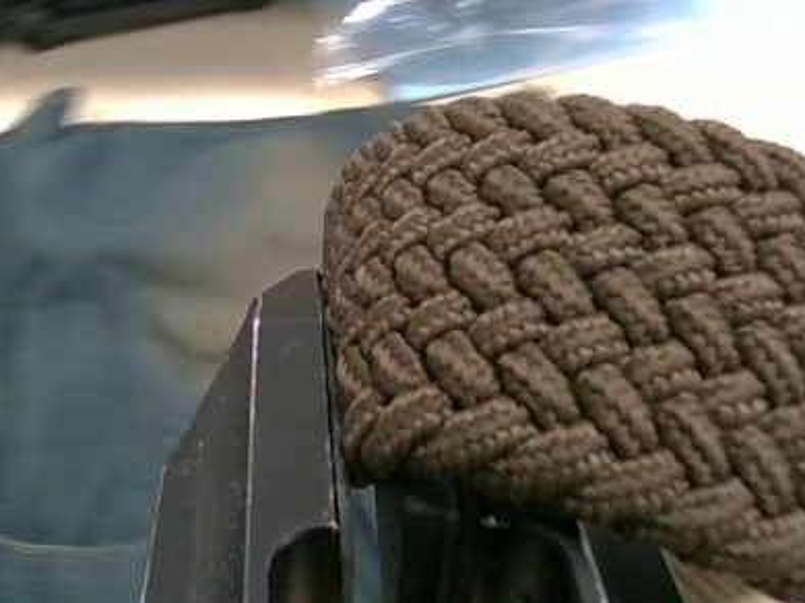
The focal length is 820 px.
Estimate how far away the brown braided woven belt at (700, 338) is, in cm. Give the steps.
Physical span ≈ 3.3 cm
Endpoints: (629, 534), (772, 142)
Span in pixels = √((772 − 629)² + (534 − 142)²) = 417 px
Distance = focal length × physical span / span in pixels = 820 × 3.3 / 417 = 6.5 cm
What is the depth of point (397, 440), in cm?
6.1
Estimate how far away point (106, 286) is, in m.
0.350
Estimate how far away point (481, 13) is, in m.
0.480
